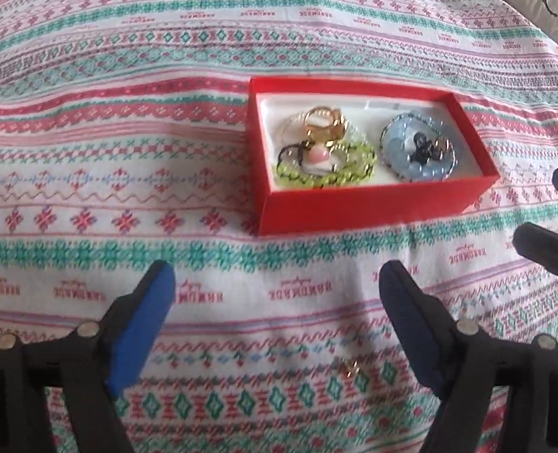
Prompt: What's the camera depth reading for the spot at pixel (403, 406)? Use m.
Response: roughly 0.158 meters

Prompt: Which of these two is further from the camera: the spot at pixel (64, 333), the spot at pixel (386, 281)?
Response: the spot at pixel (64, 333)

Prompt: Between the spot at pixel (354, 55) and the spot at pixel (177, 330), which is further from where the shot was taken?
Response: the spot at pixel (354, 55)

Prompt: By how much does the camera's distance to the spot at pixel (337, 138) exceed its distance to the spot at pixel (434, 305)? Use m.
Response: roughly 0.105 meters

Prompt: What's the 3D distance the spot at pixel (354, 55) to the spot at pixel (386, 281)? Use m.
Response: roughly 0.245 meters

